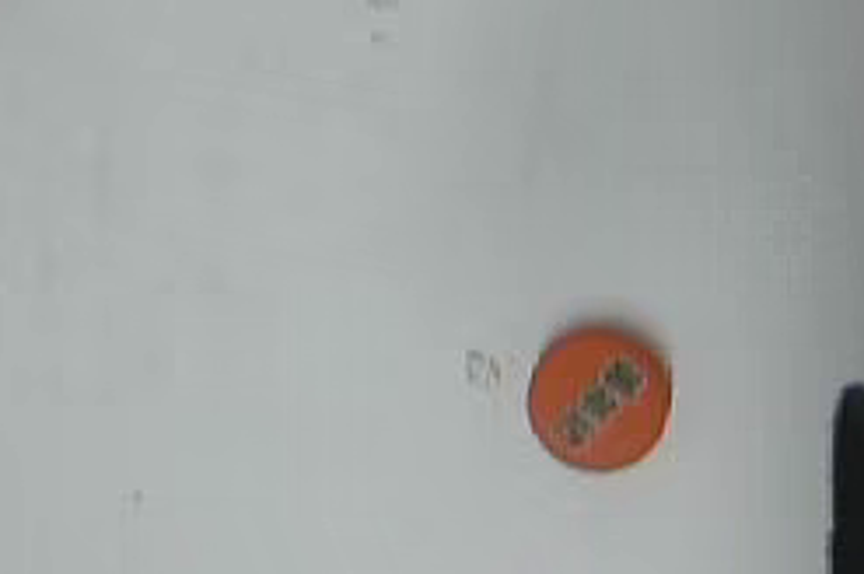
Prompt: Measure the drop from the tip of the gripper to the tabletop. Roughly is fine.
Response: I'd estimate 24 cm.

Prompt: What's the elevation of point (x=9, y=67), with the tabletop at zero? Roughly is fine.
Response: It's 0 cm up.

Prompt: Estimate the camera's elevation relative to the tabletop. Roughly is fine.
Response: The camera is at 36 cm.

